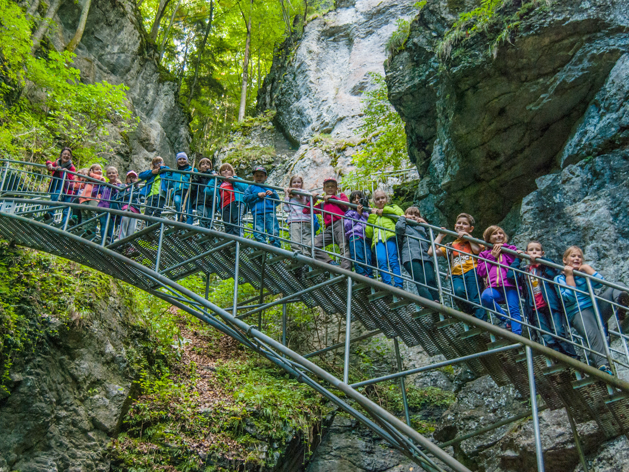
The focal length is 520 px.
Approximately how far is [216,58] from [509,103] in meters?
20.4

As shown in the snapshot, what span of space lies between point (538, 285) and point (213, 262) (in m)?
4.24

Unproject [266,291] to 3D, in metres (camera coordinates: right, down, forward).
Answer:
(-1.28, 1.47, 13.92)

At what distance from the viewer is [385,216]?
6565 mm

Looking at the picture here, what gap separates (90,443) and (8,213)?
3.75 meters

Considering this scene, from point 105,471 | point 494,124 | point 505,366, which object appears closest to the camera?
point 505,366

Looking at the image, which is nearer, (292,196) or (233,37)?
(292,196)

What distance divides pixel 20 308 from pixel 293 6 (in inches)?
894

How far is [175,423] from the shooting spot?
29.5 ft

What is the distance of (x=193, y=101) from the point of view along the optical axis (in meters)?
26.6

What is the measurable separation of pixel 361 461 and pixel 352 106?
1424cm

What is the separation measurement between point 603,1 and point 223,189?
7487 millimetres

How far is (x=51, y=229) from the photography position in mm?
7403

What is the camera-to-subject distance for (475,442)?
8813 millimetres

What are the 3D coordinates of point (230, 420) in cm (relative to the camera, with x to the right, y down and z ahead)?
(-149, 325, 923)

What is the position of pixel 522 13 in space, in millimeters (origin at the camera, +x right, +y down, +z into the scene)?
(3766, -4037, 9520)

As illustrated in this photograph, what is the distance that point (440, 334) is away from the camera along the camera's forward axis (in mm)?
6428

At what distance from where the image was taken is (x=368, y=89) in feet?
70.1

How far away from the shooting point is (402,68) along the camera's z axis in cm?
1216

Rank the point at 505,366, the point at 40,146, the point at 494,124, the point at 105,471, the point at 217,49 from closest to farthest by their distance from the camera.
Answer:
the point at 505,366 < the point at 105,471 < the point at 494,124 < the point at 40,146 < the point at 217,49

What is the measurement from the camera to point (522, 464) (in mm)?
7605

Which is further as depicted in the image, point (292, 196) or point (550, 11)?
point (550, 11)

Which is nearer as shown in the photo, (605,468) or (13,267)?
(605,468)
